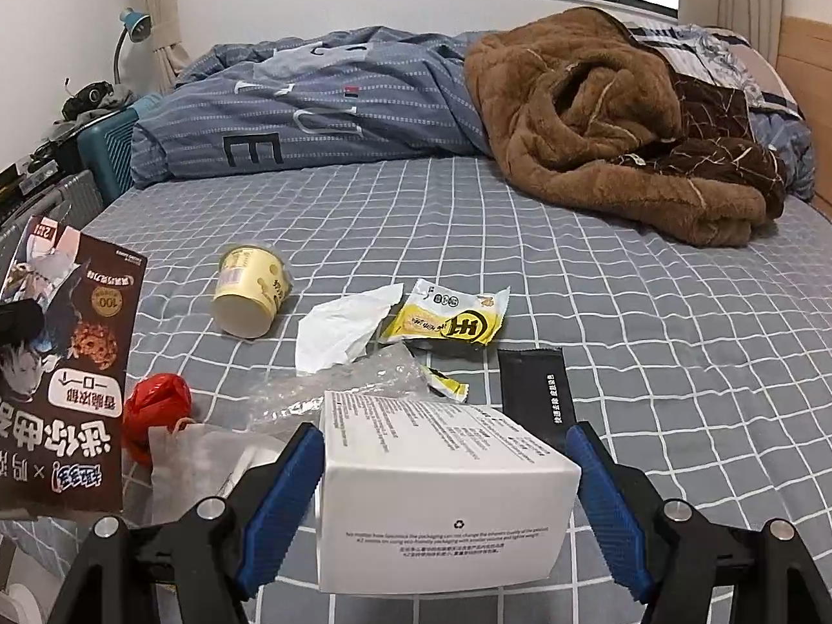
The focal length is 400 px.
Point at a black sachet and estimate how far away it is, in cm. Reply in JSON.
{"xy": [533, 393], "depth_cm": 32.0}
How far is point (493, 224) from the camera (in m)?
0.577
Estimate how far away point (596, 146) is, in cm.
61.0
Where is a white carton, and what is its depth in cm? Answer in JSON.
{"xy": [439, 490], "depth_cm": 9.5}
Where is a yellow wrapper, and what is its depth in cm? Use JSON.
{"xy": [449, 322], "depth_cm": 35.6}
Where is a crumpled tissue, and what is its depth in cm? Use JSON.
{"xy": [342, 328], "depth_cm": 35.1}
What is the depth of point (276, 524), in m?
0.073
